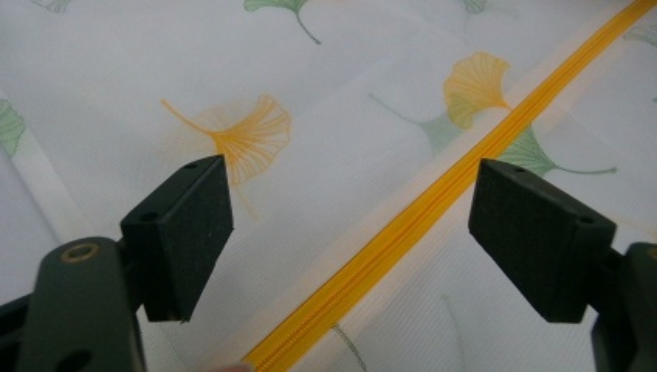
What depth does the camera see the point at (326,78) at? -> Somewhere near 17.2cm.
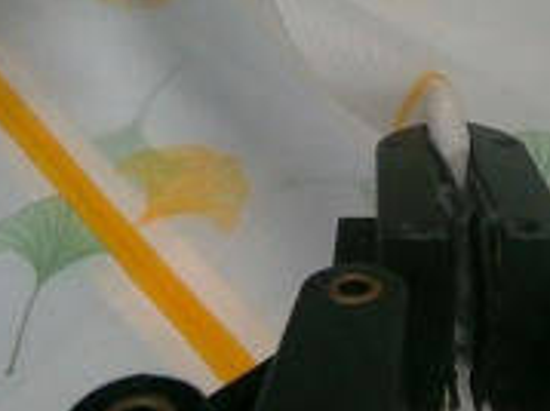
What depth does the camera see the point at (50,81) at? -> Somewhere near 28.3cm.
